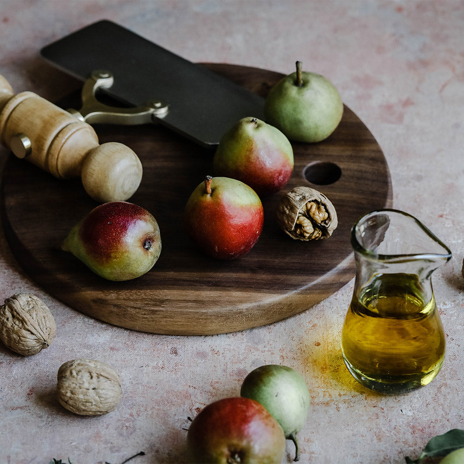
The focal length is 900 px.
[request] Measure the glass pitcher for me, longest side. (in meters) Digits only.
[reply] 0.108
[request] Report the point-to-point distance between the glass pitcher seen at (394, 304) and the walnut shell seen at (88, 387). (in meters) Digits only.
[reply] 0.188
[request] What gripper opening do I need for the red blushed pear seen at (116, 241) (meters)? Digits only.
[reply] 0.051
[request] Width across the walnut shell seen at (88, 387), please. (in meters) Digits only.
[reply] 0.033
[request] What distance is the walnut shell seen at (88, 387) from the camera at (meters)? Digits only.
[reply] 0.533
